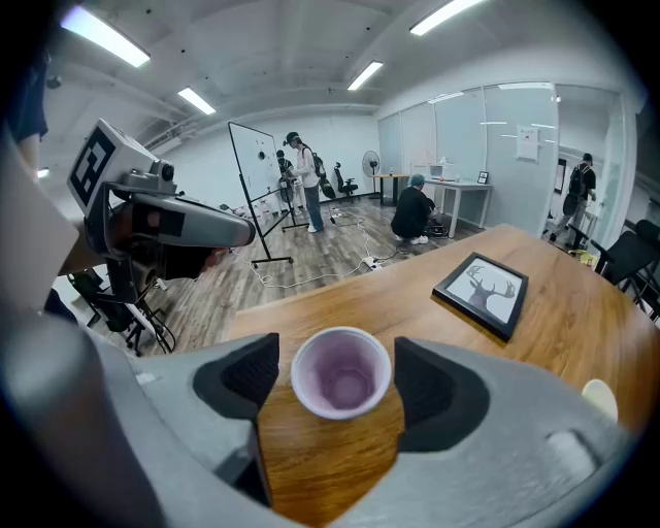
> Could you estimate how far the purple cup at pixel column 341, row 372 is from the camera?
I'd say 0.15 metres.
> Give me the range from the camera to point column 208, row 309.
Depth: 1.38 metres.
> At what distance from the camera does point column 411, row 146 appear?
I'd say 2.99 metres.
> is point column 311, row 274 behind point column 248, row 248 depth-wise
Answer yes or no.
No
